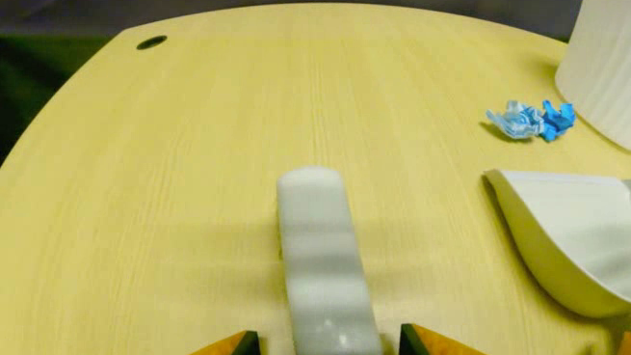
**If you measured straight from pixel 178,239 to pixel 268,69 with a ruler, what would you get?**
24.1 cm

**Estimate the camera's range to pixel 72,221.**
19.2 cm

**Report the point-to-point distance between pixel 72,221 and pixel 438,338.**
27.4 cm

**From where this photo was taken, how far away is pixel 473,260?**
18.2 cm

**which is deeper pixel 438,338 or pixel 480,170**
Pixel 480,170

